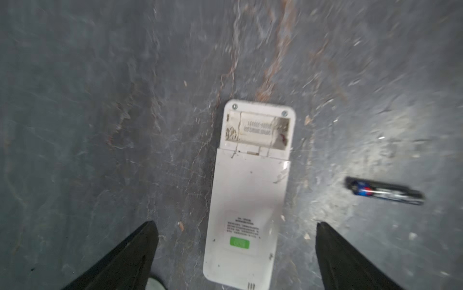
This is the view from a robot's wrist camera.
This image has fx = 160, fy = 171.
Horizontal alignment with the dark battery seen at x=386, y=191 requires moving which way, left or right?
right

What distance along the pointing axis separates the jaws from the dark battery seen at x=386, y=191? Measure in inches. No need to be exact.
1 inch

Give the along-axis distance from the fingertip plane to the white remote control seen at x=248, y=200. Measure in inches. No need to be exact.
1 inch

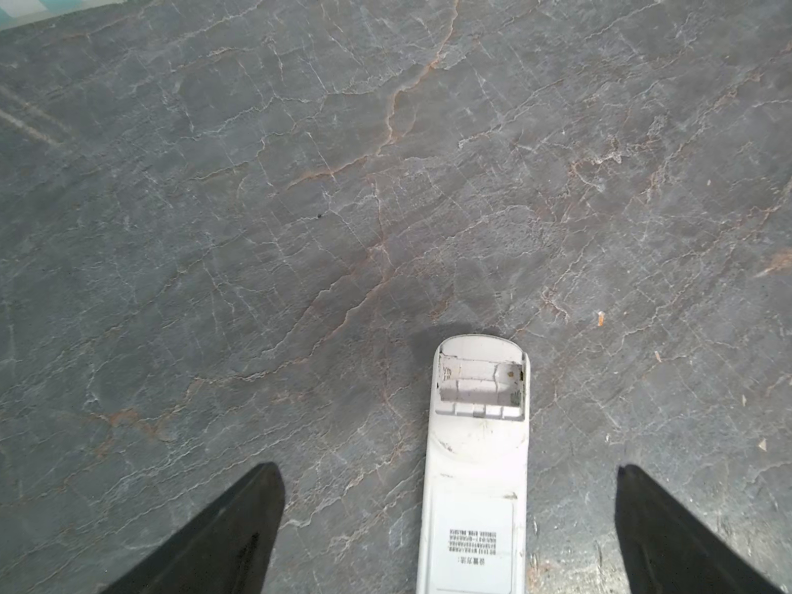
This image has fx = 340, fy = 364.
Horizontal alignment with the white remote control seen at x=472, y=473 requires moving which way, left or right?
right

